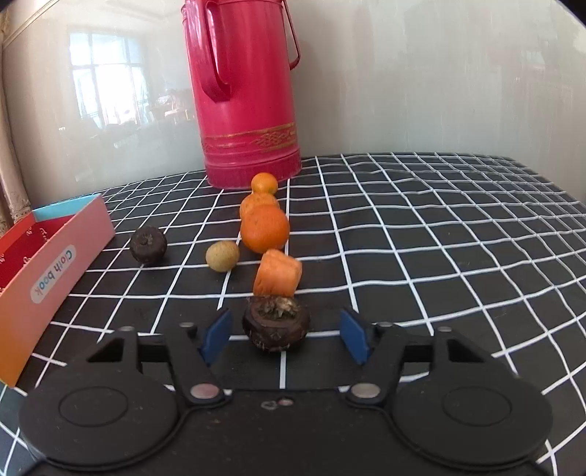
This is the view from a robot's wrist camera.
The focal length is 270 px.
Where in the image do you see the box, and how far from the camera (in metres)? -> (x=55, y=278), 0.18 meters
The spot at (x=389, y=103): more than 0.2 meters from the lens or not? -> yes
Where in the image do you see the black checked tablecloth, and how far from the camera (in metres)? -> (x=440, y=238), 0.22 meters
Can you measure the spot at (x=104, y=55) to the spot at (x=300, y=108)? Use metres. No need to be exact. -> 0.42 meters
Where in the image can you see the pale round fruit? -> (x=222, y=256)
